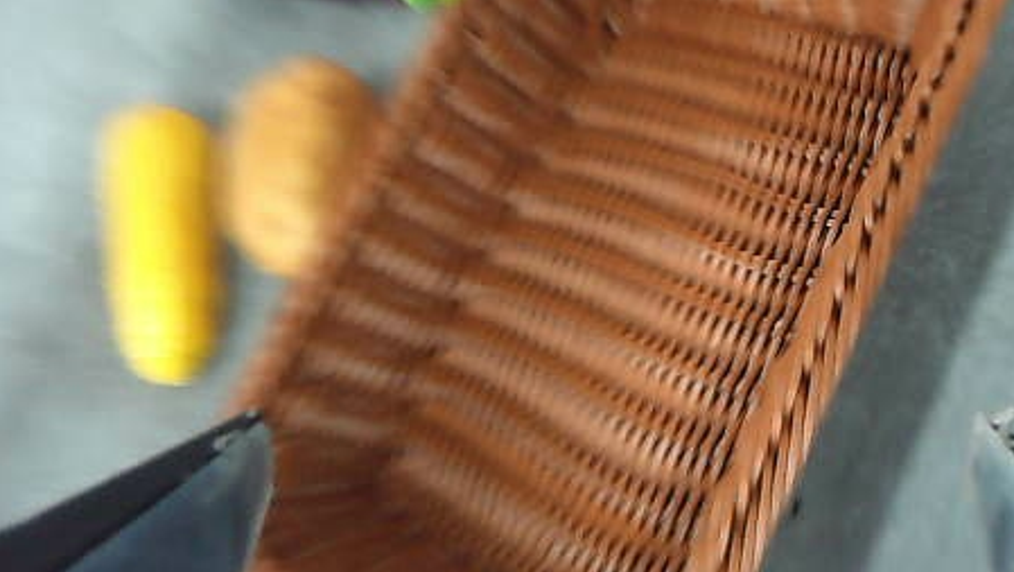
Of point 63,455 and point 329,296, point 63,455 is lower.
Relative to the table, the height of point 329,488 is 2.4 cm.
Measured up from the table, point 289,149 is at 4.9 cm.
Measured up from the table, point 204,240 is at 1.8 cm.
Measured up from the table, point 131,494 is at 26.3 cm.
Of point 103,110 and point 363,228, point 103,110 is lower.
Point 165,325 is 3.0 cm above the table.
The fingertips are 20.7 cm off the table.
